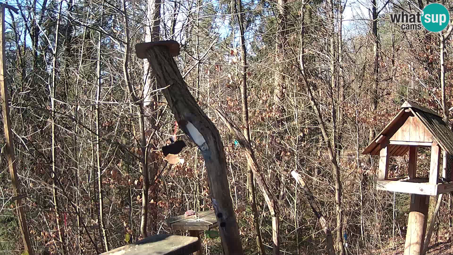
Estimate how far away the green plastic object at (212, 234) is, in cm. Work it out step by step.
Edge pixels: (205, 234), (219, 234)
Physical size ~ 14.6 cm
Size in pixels = 219 - 205 = 14 px
Focal length ~ 380 px
Depth = focal length * physical size / size in pixels = 380 * 14.6 / 14 = 396.3 cm
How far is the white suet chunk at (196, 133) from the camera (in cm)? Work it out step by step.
Edge pixels: (187, 121), (203, 143)
Physical size ~ 20.3 cm
Size in pixels = sqrt((203 - 187)**2 + (143 - 121)**2) = 27 px
Depth = focal length * physical size / size in pixels = 380 * 20.3 / 27 = 285.7 cm
